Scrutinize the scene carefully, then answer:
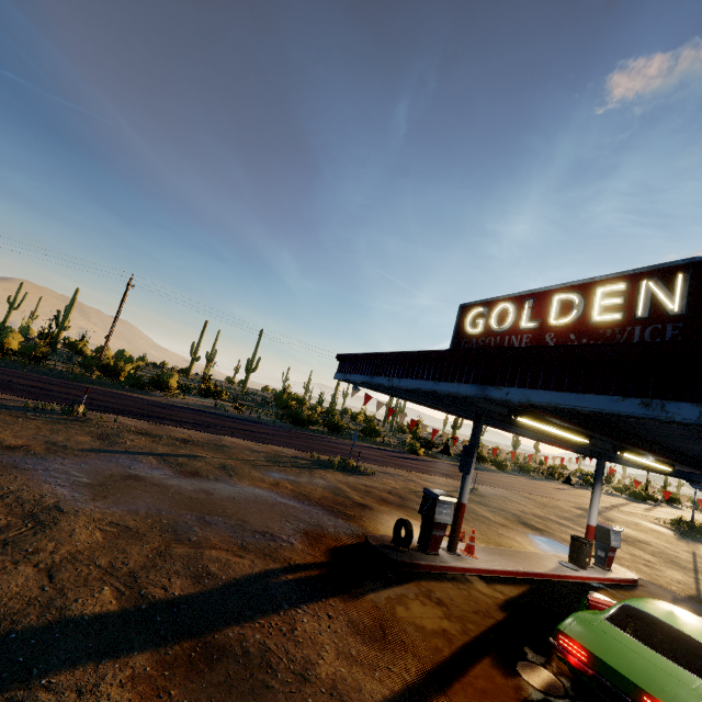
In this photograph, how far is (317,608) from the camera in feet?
19.1

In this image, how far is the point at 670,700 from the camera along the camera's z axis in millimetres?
4320

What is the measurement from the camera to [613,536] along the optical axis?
1252 centimetres

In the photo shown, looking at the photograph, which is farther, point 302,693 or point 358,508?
point 358,508

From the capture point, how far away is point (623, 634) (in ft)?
17.6

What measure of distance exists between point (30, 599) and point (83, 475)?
194 inches

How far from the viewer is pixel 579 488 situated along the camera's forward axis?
151 ft

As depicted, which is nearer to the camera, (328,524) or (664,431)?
(664,431)

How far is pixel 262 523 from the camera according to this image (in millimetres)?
8602

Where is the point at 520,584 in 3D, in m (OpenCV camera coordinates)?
(4.53, 6.23, 9.38)

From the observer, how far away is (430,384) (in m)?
6.76

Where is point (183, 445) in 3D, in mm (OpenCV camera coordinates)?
(-6493, 3683, 13625)

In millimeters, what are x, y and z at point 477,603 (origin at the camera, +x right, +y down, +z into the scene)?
(2725, 5439, 7551)

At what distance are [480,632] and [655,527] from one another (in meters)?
31.4

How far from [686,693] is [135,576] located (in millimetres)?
7583

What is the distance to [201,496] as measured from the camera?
926 centimetres

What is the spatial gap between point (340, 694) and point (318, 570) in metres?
2.93

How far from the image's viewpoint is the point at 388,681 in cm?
466

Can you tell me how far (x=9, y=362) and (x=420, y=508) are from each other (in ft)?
89.7

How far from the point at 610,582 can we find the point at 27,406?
69.9ft

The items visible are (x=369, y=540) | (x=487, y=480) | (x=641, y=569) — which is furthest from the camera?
(x=487, y=480)

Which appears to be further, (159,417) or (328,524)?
(159,417)

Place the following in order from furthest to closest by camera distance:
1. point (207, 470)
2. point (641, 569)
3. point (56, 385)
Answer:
point (56, 385), point (641, 569), point (207, 470)
